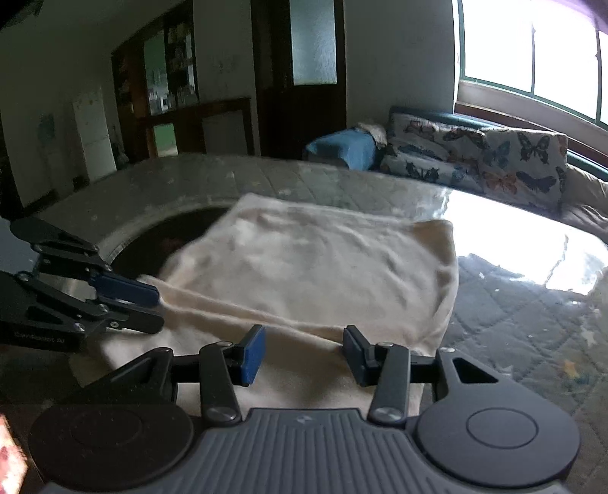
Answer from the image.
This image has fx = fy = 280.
Comparing how far the spot at 263,471 and the spot at 213,118 are from the camera, the farther is the spot at 213,118.
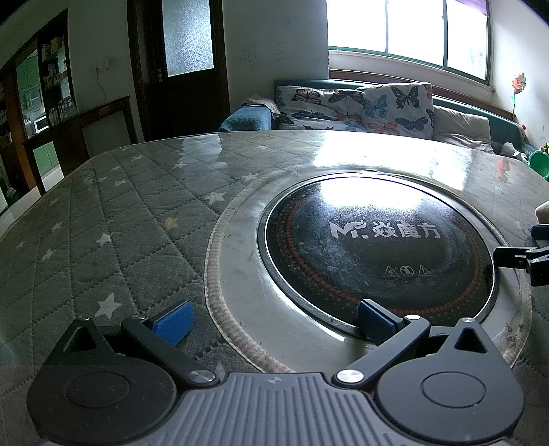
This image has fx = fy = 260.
Comparing how far the spot at 211,384 and the spot at 187,211 are from the camera, the farther is the spot at 187,211.
